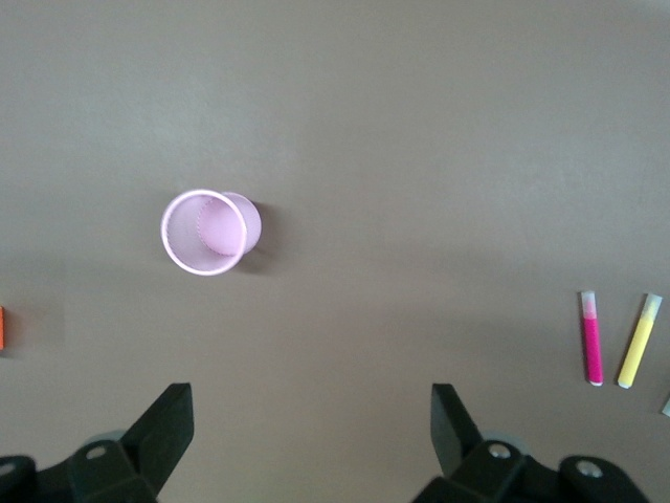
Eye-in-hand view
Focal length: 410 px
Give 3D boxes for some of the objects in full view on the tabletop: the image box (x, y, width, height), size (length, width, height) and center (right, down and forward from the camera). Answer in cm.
- pink plastic cup: [161, 190, 101, 86], [9.4, 9.0, 9.8], [-13.5, -2.6, 47.3] cm

